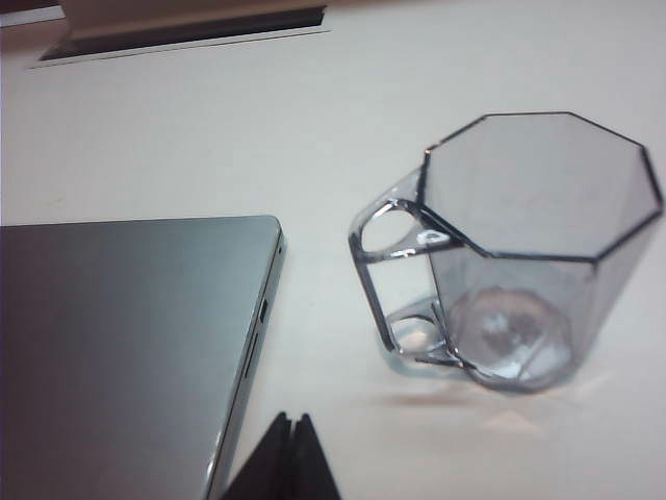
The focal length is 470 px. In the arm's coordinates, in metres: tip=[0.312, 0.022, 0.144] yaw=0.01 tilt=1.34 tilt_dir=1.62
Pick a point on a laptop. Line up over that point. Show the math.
Laptop: pixel (126, 345)
Going straight down, the gripper lands: below the picture
Offset right in the picture ≈ -0.124 m
Offset up in the picture ≈ 0.098 m
Picture right, in the arm's axes = (cos(yaw), sin(yaw)) = (cos(0.01), sin(0.01)) = (1.000, 0.010)
Picture up, in the arm's axes = (-sin(yaw), cos(yaw)) = (-0.010, 1.000)
Move = offset right × picture right + offset up × picture up = -0.124 × (1.000, 0.010) + 0.098 × (-0.010, 1.000) = (-0.125, 0.097) m
Target = tip + move = (0.312, 0.022) + (-0.125, 0.097) = (0.187, 0.119) m
Length of the move = √((-0.125)² + 0.097²) = 0.158 m
Lined up before moving (within 0.02 m)? 0.158 ≥ 0.02, so no
